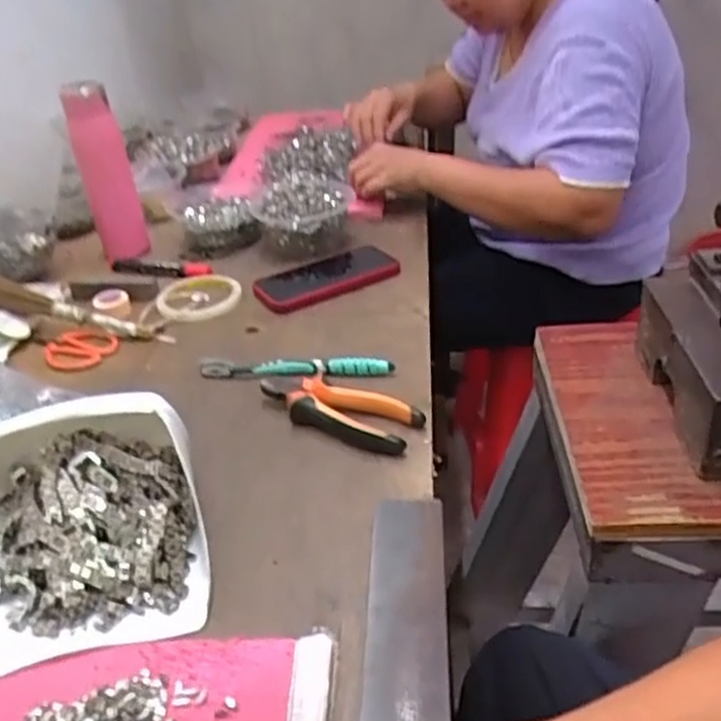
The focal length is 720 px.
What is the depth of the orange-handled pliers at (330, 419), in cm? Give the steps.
Edge pixels: (260, 381), (423, 428)
Physical span across the line of sight ≈ 14.7 cm
Span in the image = √((423 − 260)² + (428 − 381)²) = 170 px
Depth = focal length × physical span / span in the image = 720 × 14.7 / 170 = 62.3 cm
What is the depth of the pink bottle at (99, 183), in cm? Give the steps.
Edge pixels: (80, 80), (131, 258)
Physical span across the line of sight ≈ 23.8 cm
Span in the image = √((131 − 80)² + (258 − 80)²) = 185 px
Depth = focal length × physical span / span in the image = 720 × 23.8 / 185 = 92.6 cm
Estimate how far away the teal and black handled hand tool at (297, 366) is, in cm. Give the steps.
Edge pixels: (200, 369), (395, 366)
Physical span across the line of sight ≈ 18.8 cm
Span in the image = √((395 − 200)² + (369 − 366)²) = 195 px
Depth = focal length × physical span / span in the image = 720 × 18.8 / 195 = 69.4 cm
